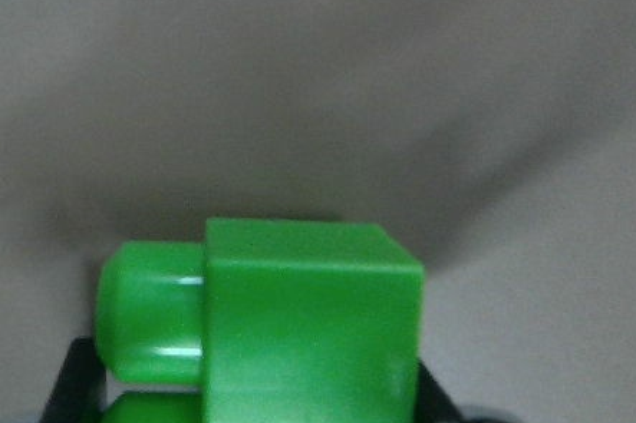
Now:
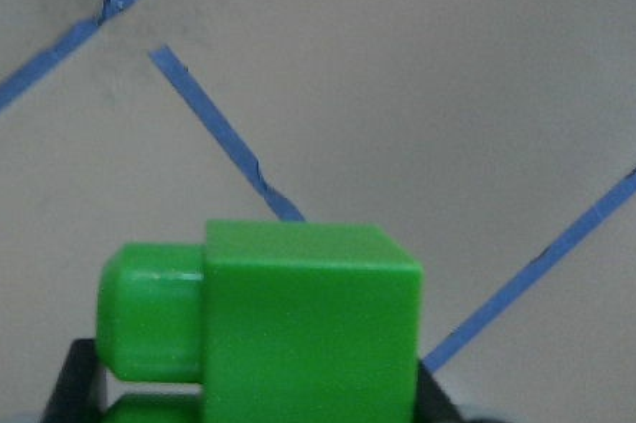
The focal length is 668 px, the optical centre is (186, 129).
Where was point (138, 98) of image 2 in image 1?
out of view
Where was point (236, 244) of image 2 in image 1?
moved
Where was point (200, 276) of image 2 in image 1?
moved
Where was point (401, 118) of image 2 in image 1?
out of view
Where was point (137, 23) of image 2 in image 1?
out of view
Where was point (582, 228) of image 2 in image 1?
out of view
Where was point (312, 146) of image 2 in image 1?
out of view
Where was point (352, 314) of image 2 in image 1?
moved
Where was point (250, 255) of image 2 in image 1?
moved
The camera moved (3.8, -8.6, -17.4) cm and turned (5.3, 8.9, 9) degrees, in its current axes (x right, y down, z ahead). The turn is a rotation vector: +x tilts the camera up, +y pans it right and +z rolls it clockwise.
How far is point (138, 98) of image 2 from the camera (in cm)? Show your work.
Match in image 1: out of view, so can't triangulate
Estimated depth ≈ 31.9 cm
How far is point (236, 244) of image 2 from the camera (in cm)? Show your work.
Match in image 1: it moved, so can't triangulate
Estimated depth ≈ 12.1 cm
